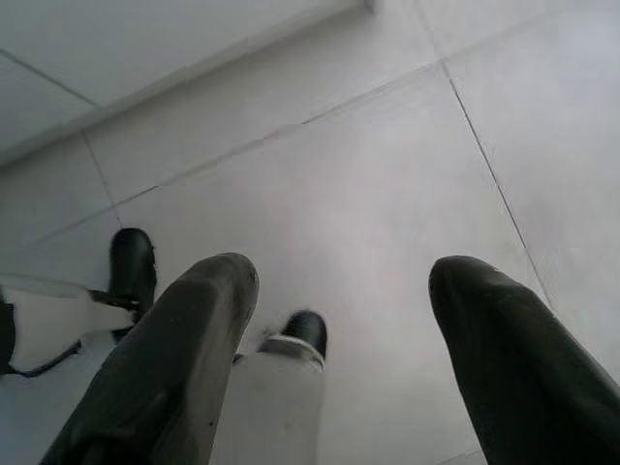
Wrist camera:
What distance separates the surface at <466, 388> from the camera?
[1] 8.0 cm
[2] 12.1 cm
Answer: [1] 8.0 cm
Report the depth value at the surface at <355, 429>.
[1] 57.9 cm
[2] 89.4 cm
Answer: [1] 57.9 cm
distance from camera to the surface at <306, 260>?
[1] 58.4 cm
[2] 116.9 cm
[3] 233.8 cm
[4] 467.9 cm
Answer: [1] 58.4 cm
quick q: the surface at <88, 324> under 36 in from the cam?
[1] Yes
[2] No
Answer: [1] Yes
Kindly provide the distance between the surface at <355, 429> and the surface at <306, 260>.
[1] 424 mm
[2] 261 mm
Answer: [2] 261 mm
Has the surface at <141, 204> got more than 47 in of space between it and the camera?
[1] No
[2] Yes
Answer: [1] No
